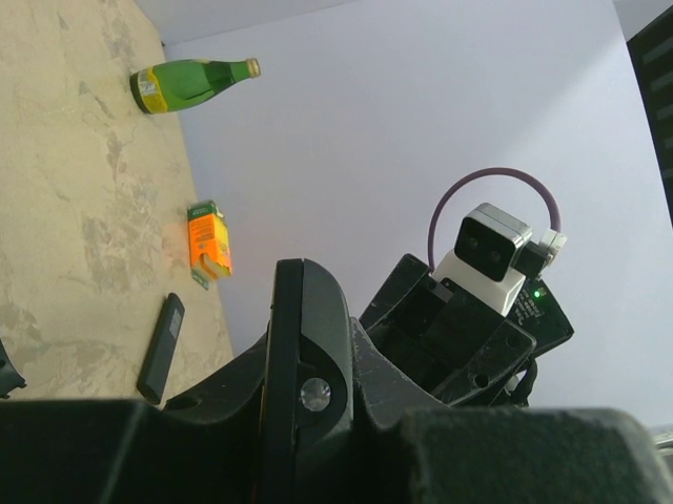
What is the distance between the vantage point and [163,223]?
0.603m

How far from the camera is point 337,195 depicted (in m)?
0.832

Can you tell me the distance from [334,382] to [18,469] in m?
0.050

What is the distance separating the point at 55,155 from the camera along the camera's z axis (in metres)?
0.383

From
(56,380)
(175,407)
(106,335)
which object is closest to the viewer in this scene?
(175,407)

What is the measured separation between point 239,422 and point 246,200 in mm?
801

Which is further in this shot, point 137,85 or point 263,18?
point 263,18

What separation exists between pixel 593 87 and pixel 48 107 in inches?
36.82

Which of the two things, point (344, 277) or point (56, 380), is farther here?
point (344, 277)

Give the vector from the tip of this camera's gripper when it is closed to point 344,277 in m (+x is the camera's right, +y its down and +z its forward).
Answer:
(0.010, 0.021, 0.682)

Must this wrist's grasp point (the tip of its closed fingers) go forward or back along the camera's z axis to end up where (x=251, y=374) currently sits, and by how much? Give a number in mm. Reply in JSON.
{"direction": "back", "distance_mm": 60}

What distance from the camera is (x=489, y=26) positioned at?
835mm

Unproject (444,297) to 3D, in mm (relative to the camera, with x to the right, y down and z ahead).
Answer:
(71, 30, 287)

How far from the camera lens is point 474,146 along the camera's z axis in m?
0.833

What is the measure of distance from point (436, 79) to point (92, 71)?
24.41 inches

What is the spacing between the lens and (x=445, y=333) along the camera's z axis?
279 mm

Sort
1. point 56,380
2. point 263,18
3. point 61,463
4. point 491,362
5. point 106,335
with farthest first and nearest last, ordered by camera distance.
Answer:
point 263,18, point 106,335, point 56,380, point 491,362, point 61,463

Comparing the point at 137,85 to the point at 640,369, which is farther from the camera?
the point at 640,369

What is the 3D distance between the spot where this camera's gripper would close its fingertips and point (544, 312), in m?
0.242

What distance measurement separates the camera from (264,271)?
0.830 meters

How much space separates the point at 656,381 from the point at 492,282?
0.798 meters

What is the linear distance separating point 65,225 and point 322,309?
38.8 cm

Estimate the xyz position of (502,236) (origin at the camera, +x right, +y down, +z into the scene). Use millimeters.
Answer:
(102, -12, 263)

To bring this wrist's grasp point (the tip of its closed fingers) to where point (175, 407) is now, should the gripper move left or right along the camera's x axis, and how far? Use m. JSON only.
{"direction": "left", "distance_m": 0.020}

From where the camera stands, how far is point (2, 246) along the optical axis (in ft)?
0.978

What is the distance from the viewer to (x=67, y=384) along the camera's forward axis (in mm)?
332

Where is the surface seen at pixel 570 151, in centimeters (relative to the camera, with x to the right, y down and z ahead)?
(46.6, -21.3, 83.2)
